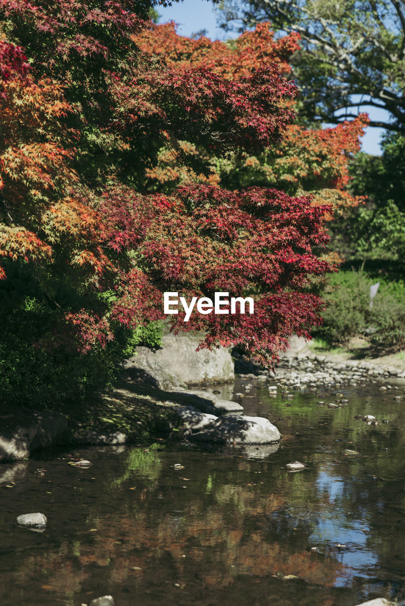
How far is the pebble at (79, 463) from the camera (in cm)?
896.9
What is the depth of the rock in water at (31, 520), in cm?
637.1
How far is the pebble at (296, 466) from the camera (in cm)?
920.3
